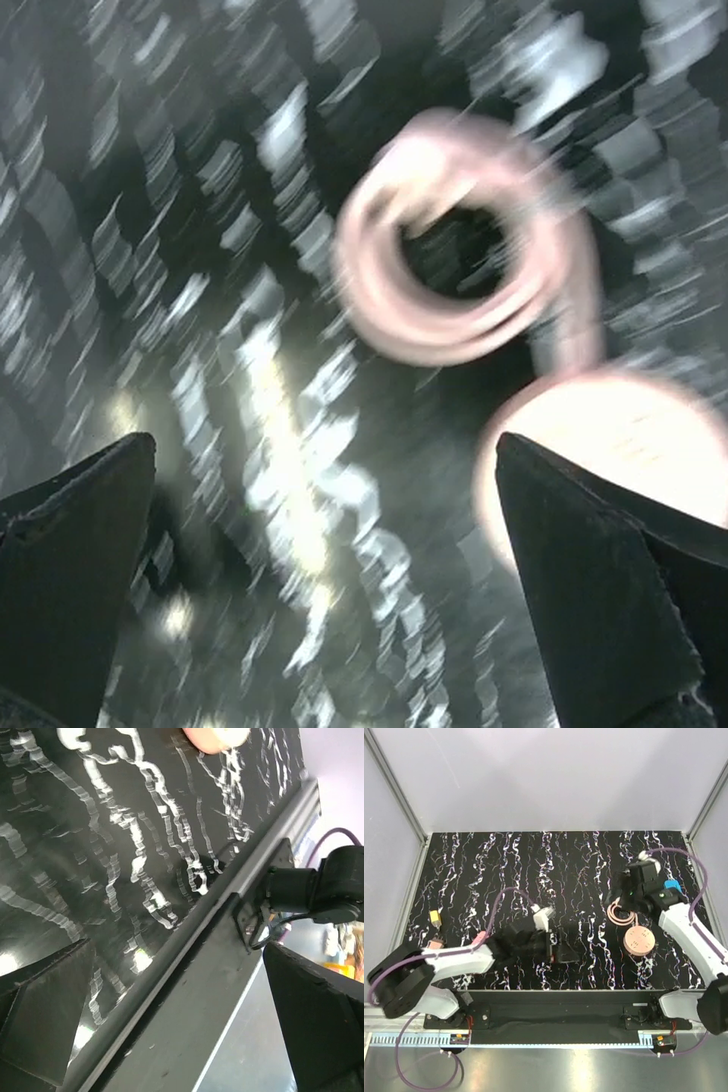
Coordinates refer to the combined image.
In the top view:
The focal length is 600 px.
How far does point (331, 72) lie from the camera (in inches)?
11.17

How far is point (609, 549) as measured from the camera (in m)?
0.092

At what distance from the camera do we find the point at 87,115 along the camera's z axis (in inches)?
12.28

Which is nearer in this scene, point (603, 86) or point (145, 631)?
point (603, 86)

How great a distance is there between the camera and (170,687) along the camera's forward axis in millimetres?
359

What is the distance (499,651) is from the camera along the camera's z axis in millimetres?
313

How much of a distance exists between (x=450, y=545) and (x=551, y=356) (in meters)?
0.109

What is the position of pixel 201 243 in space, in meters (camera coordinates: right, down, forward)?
(-0.086, -0.064, 0.310)

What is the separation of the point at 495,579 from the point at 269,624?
0.432ft

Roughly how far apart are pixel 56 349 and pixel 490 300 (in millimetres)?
246

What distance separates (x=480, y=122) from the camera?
27.4cm

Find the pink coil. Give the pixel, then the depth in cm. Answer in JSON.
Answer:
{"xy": [461, 258], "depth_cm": 28.5}

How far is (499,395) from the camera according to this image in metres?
0.292

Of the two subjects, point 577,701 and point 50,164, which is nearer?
point 577,701

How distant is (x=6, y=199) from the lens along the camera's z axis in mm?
329

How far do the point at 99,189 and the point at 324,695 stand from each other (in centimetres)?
31.3

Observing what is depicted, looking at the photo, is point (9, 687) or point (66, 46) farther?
point (66, 46)

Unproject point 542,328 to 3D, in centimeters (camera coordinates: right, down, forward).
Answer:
(8.3, -1.7, 28.3)
